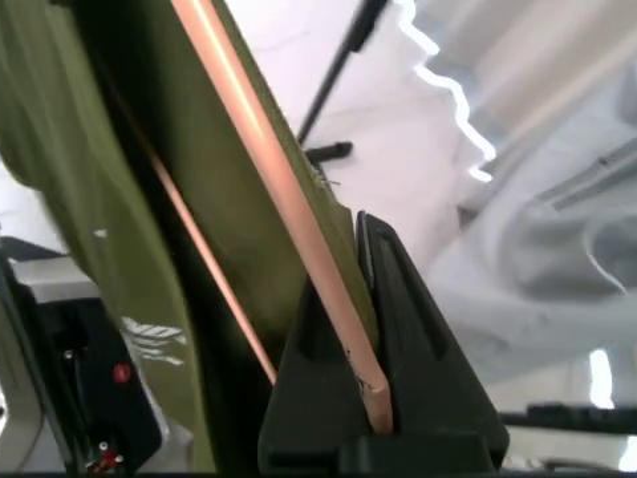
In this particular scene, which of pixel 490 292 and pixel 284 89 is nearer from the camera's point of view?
pixel 490 292

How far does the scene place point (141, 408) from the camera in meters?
0.692

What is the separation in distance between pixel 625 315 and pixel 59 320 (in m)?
0.776

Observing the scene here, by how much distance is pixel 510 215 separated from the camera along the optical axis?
60.4cm

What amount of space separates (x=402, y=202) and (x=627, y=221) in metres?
0.943

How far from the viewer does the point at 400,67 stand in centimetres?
150.0

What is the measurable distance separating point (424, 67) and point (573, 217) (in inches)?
48.16

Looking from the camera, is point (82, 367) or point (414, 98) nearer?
point (82, 367)

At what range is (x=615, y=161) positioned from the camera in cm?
44.8

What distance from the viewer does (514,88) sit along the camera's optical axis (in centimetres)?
131.5

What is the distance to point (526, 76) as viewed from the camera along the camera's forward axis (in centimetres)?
126.7

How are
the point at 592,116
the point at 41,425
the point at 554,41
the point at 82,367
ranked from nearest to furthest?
the point at 41,425, the point at 592,116, the point at 82,367, the point at 554,41

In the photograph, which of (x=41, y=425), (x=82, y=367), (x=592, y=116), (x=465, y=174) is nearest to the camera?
(x=41, y=425)

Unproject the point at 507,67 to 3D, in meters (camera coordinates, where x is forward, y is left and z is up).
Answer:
(1.319, -0.588, 0.534)

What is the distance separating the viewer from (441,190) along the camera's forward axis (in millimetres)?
1372

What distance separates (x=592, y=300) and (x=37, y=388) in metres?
0.449

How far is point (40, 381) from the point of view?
29.6cm

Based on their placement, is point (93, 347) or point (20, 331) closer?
point (20, 331)

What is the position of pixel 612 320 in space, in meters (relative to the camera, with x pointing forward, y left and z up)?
(0.351, -0.244, -0.068)

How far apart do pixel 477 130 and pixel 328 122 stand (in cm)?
54.6

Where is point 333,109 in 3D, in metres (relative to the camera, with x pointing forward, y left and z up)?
(1.348, -0.049, 0.408)

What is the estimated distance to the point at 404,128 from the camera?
1.412 metres

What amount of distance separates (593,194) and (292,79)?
3.477ft
